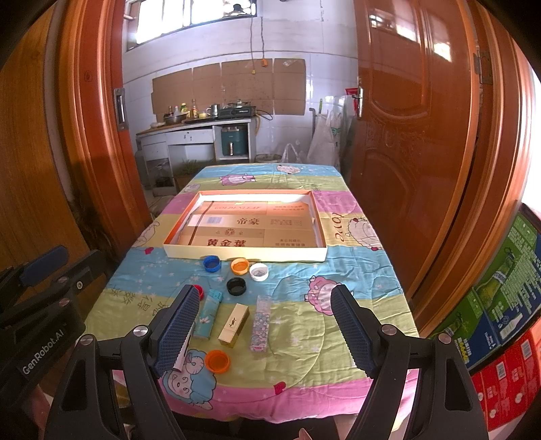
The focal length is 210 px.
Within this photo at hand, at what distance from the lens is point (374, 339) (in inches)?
2.60

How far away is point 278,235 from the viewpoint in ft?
1.38

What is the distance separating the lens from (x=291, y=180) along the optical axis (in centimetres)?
66.1

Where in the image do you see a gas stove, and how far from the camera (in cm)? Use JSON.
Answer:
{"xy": [236, 110], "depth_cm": 156.1}

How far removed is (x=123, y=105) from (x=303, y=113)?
2.05 metres

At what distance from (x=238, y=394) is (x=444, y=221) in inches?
24.87

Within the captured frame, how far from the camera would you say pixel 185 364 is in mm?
213

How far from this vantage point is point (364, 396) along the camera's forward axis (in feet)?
0.56

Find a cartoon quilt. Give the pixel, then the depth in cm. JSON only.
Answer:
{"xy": [338, 341], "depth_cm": 23.7}

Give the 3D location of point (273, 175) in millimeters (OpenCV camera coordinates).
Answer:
(23, -195, 705)

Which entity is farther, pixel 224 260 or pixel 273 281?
pixel 224 260

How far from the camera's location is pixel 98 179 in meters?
0.30

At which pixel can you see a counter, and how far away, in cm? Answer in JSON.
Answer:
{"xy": [189, 127], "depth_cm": 162.5}

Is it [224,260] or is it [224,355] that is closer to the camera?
[224,355]

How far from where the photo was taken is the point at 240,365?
8.52 inches

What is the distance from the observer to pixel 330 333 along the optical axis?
0.25 meters

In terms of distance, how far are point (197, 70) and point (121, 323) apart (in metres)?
2.49

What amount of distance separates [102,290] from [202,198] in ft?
1.15

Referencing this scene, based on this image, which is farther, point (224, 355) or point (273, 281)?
point (273, 281)

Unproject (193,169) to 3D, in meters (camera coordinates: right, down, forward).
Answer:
(-0.783, -0.668, 2.064)
